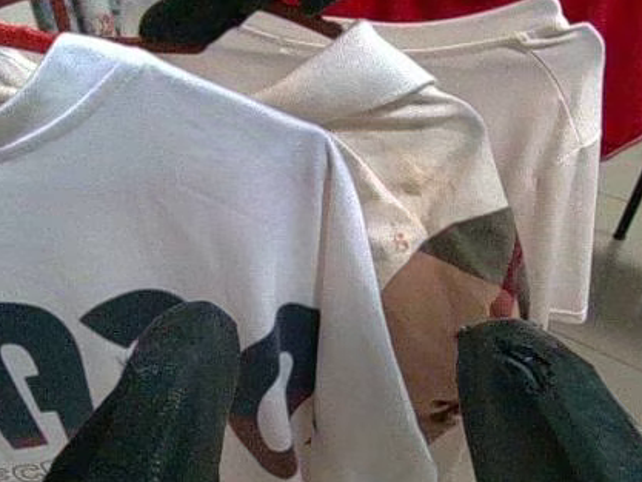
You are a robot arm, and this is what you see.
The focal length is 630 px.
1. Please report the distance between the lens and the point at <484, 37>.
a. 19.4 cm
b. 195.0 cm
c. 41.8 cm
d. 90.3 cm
c. 41.8 cm
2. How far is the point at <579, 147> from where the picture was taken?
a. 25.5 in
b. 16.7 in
b. 16.7 in
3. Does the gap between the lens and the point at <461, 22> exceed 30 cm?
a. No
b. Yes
b. Yes
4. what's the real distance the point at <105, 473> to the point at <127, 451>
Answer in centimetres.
0.3 cm.
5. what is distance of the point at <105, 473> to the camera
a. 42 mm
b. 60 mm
b. 60 mm
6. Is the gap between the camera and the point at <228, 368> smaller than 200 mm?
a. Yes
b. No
a. Yes
